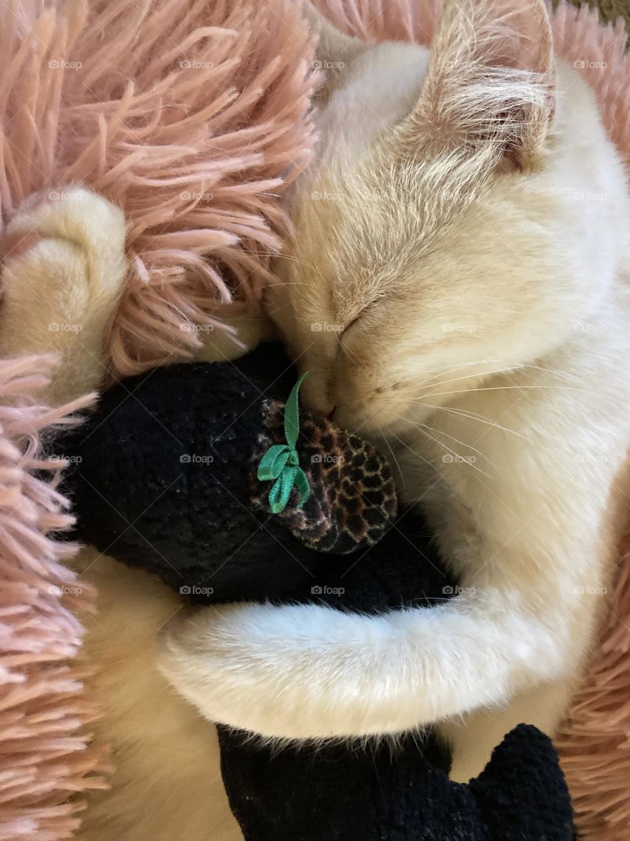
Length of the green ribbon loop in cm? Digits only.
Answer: 3.7
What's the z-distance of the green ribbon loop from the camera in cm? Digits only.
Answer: 25.4
